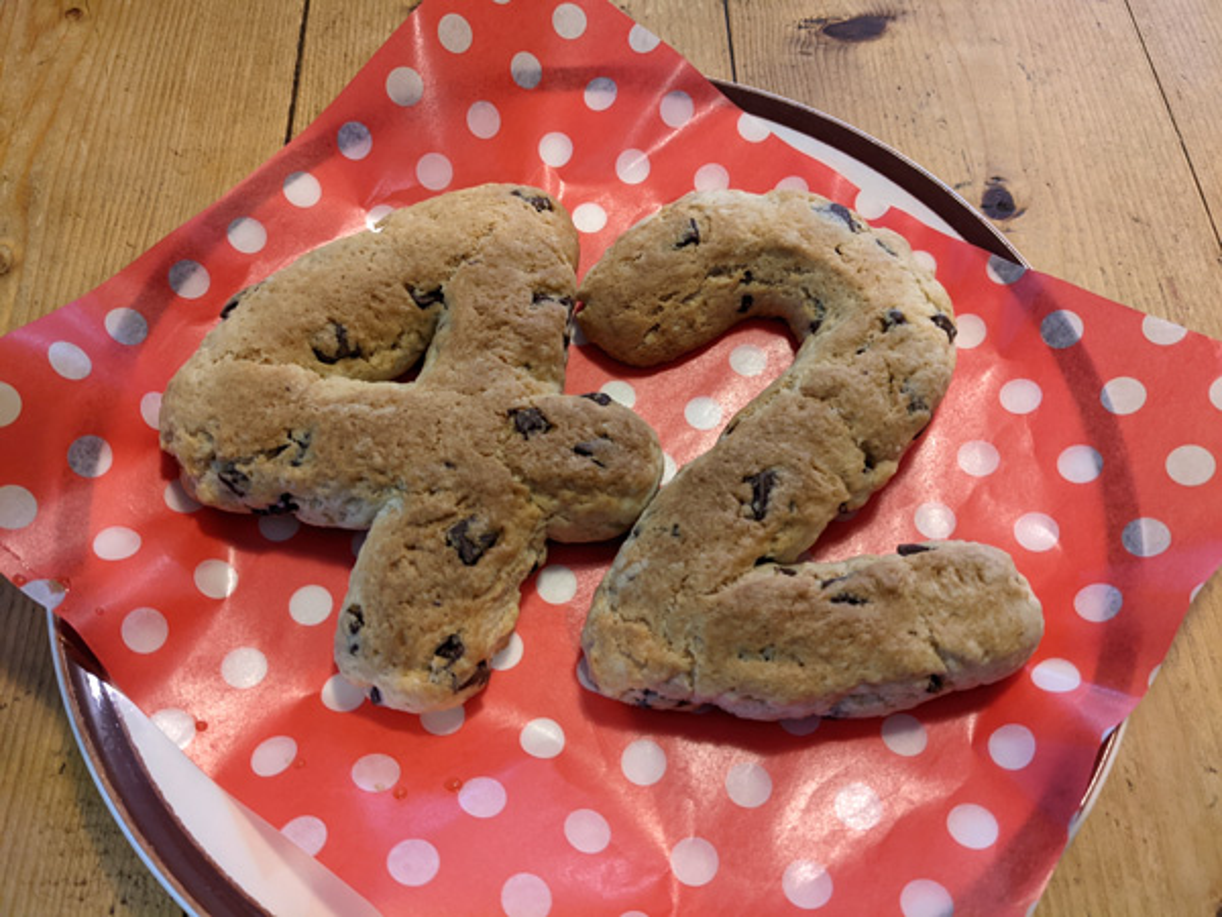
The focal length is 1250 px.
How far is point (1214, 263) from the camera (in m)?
0.378
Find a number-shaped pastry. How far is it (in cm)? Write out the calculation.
Position in the image: (791, 477)
Edges: (742, 192), (827, 714)
Apparent span = sqrt((827 - 742)^2 + (714 - 192)^2) = 529 px
Real span ≈ 13.0 cm
Distance from the camera = focal length * real span / apparent span = 1250 * 13.0 / 529 = 30.7 cm
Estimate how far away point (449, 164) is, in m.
0.373
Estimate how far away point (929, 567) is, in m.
0.301
